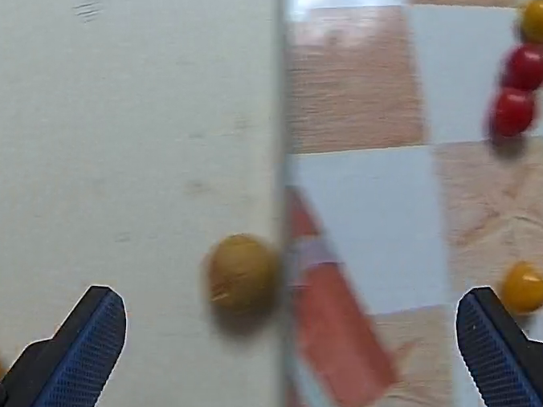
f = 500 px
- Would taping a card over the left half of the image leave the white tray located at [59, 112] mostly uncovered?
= no
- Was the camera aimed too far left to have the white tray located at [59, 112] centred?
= no
